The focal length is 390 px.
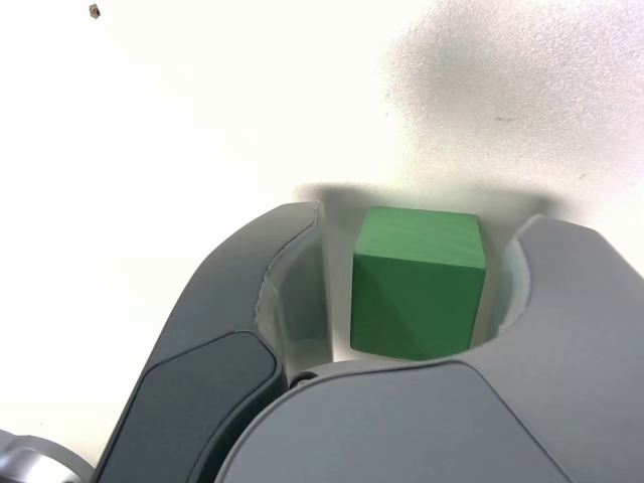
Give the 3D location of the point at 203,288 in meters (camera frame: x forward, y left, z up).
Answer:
(0.086, 0.025, -0.010)

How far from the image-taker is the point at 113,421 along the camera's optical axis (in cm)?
28.0

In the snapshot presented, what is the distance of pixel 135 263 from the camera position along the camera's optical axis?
202 mm

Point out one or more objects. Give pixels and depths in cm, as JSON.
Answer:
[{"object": "green cube", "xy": [418, 285], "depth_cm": 11.9}]

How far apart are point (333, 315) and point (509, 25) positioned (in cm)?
13.0

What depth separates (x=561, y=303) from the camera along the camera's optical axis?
0.07m

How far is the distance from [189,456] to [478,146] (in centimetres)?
12.5

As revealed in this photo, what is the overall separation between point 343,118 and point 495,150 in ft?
0.18

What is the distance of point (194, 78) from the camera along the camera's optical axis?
0.15m

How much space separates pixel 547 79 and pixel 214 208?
0.439 feet

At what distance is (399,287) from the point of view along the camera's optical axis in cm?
12.0

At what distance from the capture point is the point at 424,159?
0.14 metres

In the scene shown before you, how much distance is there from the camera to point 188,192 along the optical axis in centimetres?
17.4

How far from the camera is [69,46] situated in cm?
15.7

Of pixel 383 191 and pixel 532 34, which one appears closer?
pixel 532 34

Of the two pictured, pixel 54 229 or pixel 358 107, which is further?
pixel 54 229

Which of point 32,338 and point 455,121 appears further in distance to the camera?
point 32,338

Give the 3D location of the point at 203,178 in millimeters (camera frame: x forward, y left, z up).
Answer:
(169, 50, 27)
